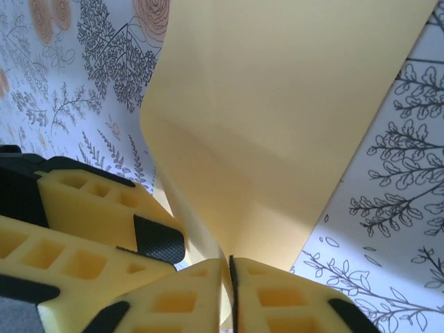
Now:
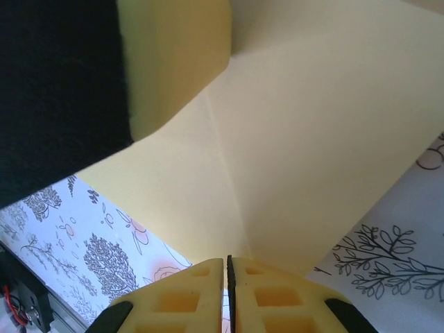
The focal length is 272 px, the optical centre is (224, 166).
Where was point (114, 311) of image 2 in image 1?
on the gripper
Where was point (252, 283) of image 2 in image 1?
on the gripper
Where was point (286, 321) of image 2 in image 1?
on the gripper
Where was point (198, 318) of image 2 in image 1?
on the gripper
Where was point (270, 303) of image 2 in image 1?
on the gripper
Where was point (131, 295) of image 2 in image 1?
on the gripper
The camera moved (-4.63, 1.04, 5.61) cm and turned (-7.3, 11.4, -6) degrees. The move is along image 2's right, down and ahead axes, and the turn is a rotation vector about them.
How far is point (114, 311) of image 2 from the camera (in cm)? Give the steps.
In image 1: it moves with the camera, so can't triangulate
Depth by eye ≈ 5.8 cm
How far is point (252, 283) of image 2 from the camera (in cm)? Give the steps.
In image 1: it moves with the camera, so can't triangulate
Depth by eye ≈ 7.0 cm
